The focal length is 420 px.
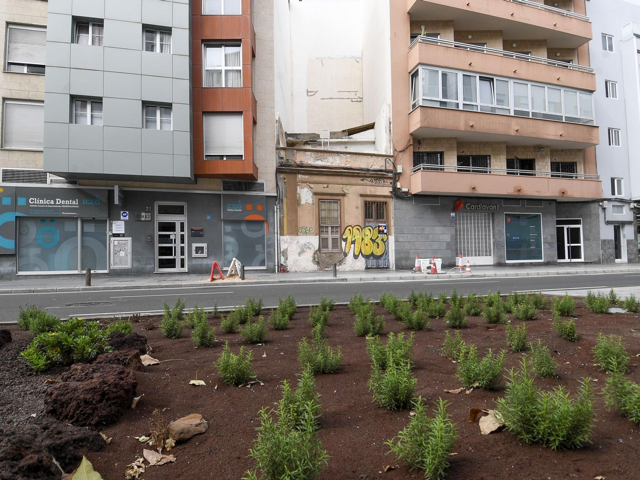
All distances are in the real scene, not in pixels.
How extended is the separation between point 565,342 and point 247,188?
17241 millimetres

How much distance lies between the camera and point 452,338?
197 inches

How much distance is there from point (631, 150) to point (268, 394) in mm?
32436

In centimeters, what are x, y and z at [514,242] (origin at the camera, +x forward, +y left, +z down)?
(2407, -1141, 16)

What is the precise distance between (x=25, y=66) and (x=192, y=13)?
776 cm

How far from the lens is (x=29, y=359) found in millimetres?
3778

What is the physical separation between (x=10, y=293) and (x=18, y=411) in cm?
1308

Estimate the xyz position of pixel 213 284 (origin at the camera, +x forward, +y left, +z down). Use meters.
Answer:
(15.47, 3.89, 1.64)

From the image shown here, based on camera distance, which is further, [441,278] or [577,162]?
[577,162]

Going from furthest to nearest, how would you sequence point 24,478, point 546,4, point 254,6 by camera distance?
point 546,4 → point 254,6 → point 24,478

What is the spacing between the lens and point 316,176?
840 inches

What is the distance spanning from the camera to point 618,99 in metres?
27.4

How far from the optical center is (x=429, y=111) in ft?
69.6

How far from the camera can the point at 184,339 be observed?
569cm

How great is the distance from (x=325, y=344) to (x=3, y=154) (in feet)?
64.2

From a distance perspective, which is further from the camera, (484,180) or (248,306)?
(484,180)

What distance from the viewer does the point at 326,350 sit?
4.18 metres

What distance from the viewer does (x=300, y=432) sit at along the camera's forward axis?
7.91 ft

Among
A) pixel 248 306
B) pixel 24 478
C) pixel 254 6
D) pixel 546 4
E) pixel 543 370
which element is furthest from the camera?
pixel 546 4

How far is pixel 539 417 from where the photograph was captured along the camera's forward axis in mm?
2383

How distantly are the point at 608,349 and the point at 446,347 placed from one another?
146cm

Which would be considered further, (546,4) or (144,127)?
(546,4)

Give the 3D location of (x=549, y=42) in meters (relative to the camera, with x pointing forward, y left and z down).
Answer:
(25.51, -14.29, -12.26)
